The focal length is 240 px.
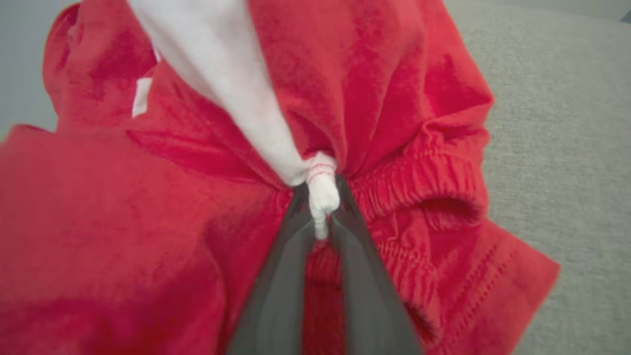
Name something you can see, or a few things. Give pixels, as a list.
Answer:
- garment [394, 123]

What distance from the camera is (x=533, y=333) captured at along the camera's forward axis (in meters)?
0.082

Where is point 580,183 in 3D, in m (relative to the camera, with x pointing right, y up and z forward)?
(0.127, -0.007, 0.108)

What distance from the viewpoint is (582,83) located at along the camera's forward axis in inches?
5.57

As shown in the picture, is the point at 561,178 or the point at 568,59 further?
the point at 568,59

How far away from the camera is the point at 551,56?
0.513 feet

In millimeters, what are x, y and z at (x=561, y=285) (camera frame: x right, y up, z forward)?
(97, -46, 89)

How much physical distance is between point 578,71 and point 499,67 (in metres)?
0.053

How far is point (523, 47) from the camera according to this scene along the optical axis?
16.2cm

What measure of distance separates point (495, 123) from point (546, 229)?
2.35 inches

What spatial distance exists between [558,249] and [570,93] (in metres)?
0.105

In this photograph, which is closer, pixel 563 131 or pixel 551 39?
pixel 563 131

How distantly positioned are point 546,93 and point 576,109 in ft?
0.059

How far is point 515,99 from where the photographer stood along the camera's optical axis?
137 mm

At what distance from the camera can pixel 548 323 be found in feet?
0.273

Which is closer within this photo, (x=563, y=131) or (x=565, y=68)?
(x=563, y=131)

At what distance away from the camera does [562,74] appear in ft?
0.482

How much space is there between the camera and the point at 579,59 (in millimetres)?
154
